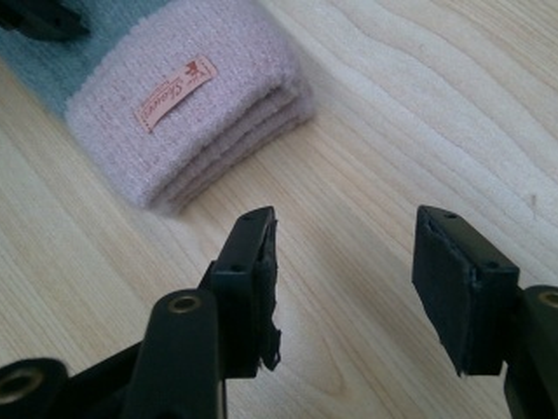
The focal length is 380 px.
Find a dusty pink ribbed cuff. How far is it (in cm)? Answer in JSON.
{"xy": [250, 103], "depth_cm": 12.9}
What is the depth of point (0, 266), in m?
0.164
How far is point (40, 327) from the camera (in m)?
0.158
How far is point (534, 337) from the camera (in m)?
0.061
